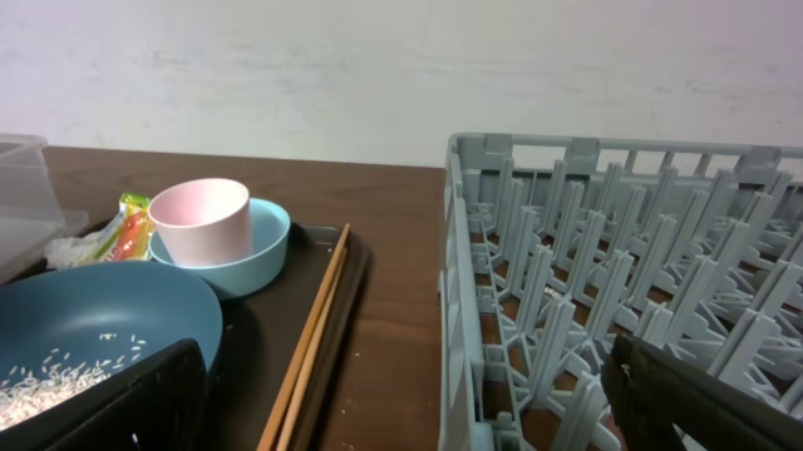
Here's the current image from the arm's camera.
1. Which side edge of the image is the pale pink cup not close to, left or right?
Right.
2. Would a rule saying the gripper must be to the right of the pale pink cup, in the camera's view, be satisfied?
Yes.
